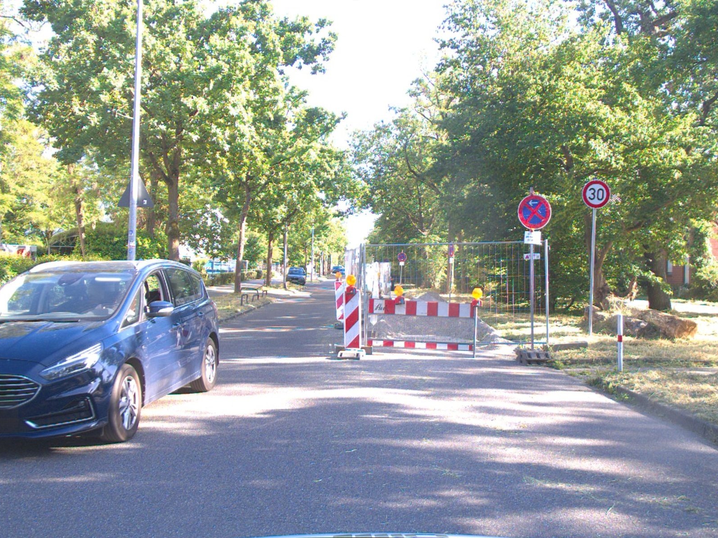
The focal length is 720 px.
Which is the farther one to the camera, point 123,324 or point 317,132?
point 317,132

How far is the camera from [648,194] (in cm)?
2197

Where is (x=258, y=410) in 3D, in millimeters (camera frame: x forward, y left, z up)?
(8017, 1115, -1499)

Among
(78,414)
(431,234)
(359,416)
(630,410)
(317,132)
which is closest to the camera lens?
(78,414)

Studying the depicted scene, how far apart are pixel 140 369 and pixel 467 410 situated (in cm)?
357

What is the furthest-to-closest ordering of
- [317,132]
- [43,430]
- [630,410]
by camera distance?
[317,132], [630,410], [43,430]

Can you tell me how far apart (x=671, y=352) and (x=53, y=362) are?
10601 millimetres

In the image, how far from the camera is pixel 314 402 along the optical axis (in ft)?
27.8

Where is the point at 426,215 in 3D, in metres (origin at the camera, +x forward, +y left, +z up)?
(61.84, -5.77, 4.32)

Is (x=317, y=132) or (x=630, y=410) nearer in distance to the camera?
(x=630, y=410)

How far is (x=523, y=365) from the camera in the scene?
12513 millimetres

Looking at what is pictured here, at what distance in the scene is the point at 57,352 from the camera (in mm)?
6357

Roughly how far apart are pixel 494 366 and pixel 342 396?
415 centimetres

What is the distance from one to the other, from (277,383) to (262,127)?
13.8 metres

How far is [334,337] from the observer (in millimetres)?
16986

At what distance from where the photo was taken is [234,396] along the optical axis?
894 cm

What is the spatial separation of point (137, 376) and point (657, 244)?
772 inches

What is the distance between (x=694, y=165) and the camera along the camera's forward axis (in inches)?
784

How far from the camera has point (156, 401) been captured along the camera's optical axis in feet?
24.1

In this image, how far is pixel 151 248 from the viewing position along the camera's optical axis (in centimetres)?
3781

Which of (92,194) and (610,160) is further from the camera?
(92,194)

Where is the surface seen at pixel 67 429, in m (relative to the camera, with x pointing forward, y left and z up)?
(7.04, 2.84, -1.49)

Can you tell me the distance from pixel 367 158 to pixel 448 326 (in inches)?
1295
